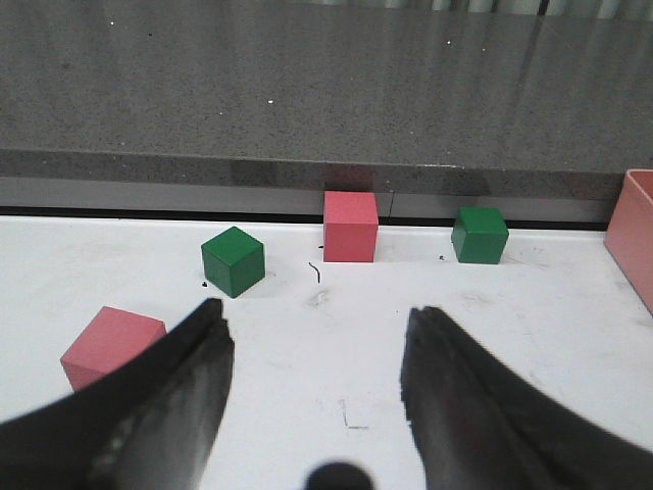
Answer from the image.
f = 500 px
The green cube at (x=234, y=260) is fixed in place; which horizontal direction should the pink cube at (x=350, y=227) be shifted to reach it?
left
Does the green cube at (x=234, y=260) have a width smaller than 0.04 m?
no
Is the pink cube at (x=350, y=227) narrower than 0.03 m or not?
no
